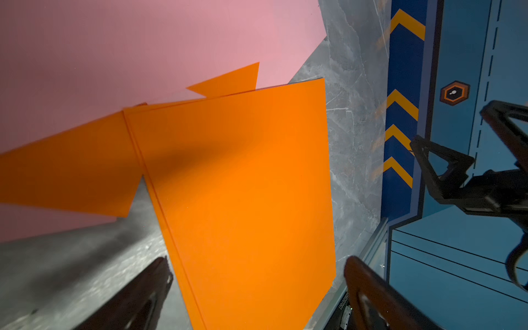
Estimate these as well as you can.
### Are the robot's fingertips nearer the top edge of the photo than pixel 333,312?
Yes.

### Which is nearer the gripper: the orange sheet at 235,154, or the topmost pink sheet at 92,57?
Between the orange sheet at 235,154 and the topmost pink sheet at 92,57, the end effector is closest to the orange sheet.

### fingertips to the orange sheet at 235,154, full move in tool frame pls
Measured from the fingertips in the end effector's frame, the orange sheet at 235,154 lies 1.8 cm left, 2.7 cm up and 7.2 cm forward.

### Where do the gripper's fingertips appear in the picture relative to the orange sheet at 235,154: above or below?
The gripper's fingertips appear below the orange sheet at 235,154 in the picture.

